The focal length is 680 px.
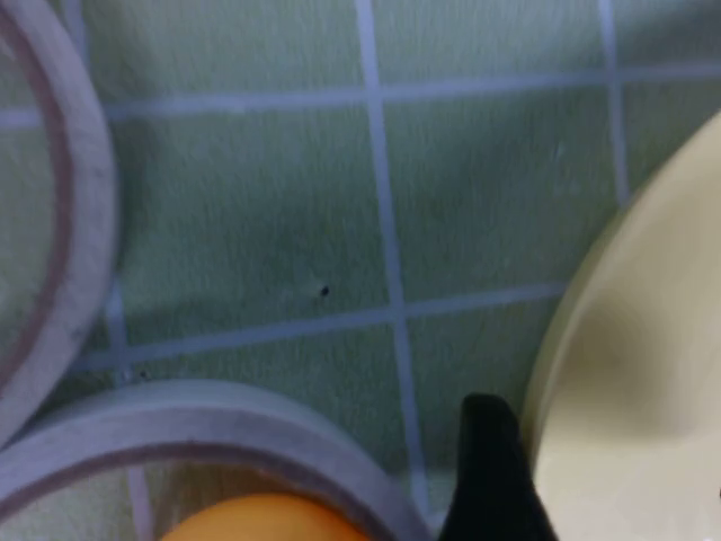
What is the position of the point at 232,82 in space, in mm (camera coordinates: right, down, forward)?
(-22, -37, 124)

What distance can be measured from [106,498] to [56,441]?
2.2cm

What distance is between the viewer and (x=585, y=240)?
0.466 feet

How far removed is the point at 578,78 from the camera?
14.1cm

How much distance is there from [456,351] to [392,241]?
25 millimetres

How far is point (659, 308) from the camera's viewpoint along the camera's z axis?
137mm

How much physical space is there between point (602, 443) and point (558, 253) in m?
0.039

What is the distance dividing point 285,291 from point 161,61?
1.81 inches

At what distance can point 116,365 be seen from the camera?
0.391 feet

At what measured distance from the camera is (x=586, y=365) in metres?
0.134

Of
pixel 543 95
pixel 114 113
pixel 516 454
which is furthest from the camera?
pixel 543 95

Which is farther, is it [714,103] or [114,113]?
[714,103]

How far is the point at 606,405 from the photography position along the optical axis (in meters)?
0.135

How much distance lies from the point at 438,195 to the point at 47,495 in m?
0.088

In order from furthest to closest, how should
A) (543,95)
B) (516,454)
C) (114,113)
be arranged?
(543,95), (114,113), (516,454)

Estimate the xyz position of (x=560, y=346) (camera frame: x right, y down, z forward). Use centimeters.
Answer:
(3.9, 1.2, 13.2)

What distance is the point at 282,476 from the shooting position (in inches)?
4.29

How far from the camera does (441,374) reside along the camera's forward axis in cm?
13.4

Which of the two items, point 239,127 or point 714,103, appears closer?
point 239,127

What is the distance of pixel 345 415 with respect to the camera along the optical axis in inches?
5.10

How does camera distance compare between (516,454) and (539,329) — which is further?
(539,329)

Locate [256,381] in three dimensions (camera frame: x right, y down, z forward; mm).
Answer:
(-18, 18, 125)
